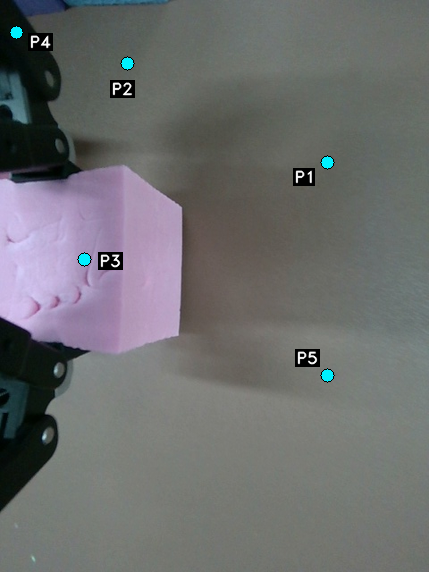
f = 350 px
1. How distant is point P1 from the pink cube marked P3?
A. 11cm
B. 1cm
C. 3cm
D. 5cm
A. 11cm
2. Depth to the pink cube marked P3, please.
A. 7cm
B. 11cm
B. 11cm
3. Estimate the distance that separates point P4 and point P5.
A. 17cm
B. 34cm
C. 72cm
A. 17cm
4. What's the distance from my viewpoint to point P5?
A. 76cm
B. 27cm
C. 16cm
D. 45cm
C. 16cm
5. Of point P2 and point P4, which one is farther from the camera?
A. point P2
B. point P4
A. point P2
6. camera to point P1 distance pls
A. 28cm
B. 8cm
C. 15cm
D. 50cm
C. 15cm
